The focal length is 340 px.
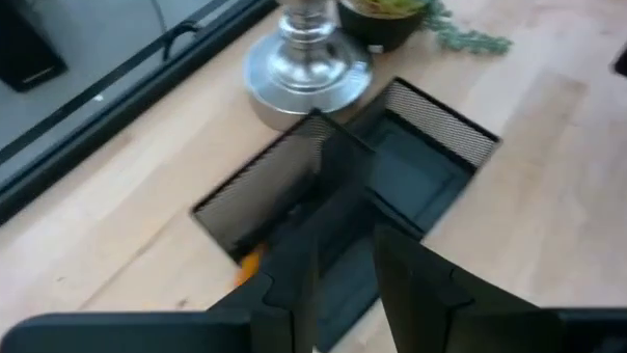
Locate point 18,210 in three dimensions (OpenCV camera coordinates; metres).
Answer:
(-0.262, 0.030, 0.292)

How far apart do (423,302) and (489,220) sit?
0.813 feet

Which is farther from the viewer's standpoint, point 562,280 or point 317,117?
point 562,280

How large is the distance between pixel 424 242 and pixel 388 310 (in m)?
0.197

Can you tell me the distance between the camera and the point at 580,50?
374mm

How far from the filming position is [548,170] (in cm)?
30.3

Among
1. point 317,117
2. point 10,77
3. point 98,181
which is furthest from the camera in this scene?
point 10,77

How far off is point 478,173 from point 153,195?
0.293 metres

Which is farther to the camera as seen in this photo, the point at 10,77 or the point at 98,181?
the point at 10,77

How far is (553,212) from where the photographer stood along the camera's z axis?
0.284 m

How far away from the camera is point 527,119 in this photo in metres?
0.330

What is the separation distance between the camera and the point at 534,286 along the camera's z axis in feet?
0.840

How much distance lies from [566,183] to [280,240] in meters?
0.256

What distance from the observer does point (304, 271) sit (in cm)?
7.4

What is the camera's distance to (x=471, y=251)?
27.0 centimetres

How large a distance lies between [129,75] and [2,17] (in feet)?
1.538

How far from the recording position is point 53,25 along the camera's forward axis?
1.783 meters

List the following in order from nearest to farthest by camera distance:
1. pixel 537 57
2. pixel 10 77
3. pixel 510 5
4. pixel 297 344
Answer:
pixel 297 344, pixel 537 57, pixel 510 5, pixel 10 77

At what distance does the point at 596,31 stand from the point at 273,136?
39.2cm

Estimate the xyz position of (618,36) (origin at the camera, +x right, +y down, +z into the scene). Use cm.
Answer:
(34.7, -15.9, 38.2)

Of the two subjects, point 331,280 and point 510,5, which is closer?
point 331,280

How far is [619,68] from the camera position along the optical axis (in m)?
0.265

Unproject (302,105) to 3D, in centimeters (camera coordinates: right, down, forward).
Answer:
(-1.0, -6.4, 30.3)
